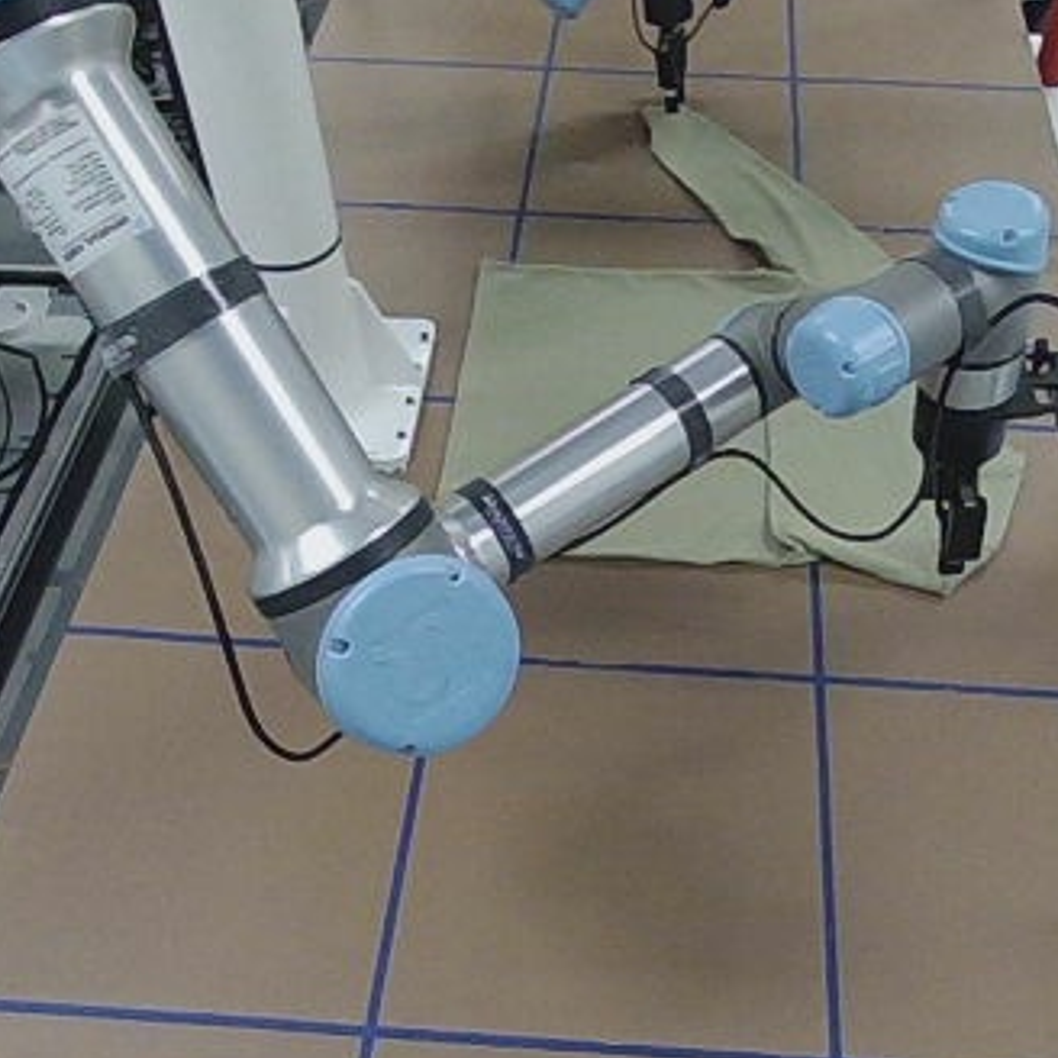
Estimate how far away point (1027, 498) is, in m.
1.389
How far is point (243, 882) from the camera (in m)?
1.107
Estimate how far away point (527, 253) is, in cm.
166.2
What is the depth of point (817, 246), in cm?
167.4
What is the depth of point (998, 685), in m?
1.236
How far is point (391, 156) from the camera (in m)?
1.805
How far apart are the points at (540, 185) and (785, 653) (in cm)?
91.9
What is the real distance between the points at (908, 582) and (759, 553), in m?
0.165
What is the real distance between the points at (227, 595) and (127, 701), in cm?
16.2
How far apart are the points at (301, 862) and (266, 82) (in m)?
0.732
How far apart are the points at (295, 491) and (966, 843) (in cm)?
75.2
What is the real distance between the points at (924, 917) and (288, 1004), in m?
0.573
